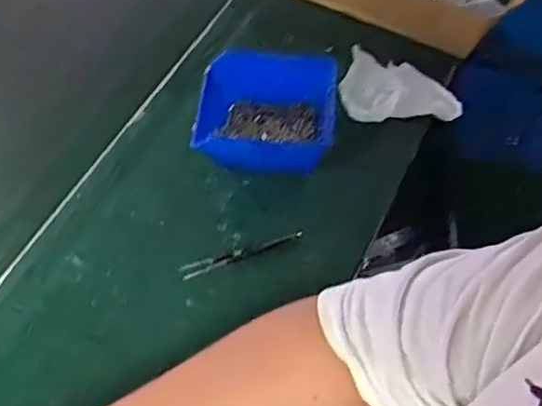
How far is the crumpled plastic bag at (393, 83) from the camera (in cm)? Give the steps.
Edge pixels: (345, 73), (460, 115)
Actual size ≈ 13.3 cm
Size in pixels = √((460 − 345)² + (115 − 73)²) = 122 px
Focal length ≈ 620 px
Depth = focal length × actual size / size in pixels = 620 × 13.3 / 122 = 67.6 cm
